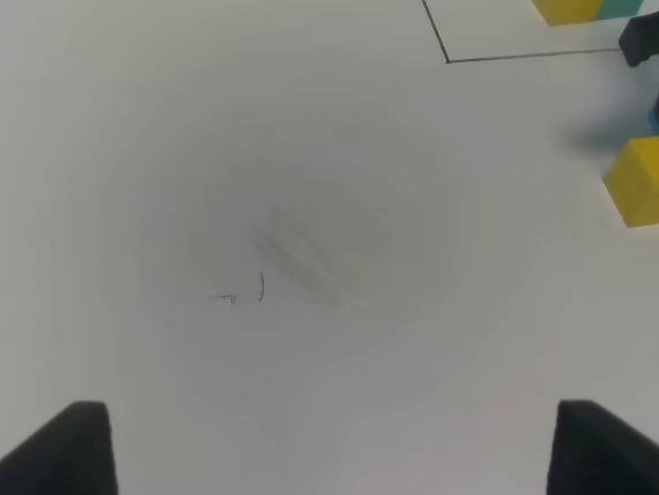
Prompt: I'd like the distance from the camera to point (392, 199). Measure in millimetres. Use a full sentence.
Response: Point (392, 199) lies at roughly 443 millimetres from the camera.

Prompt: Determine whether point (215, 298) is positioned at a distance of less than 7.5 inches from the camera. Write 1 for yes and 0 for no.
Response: 0

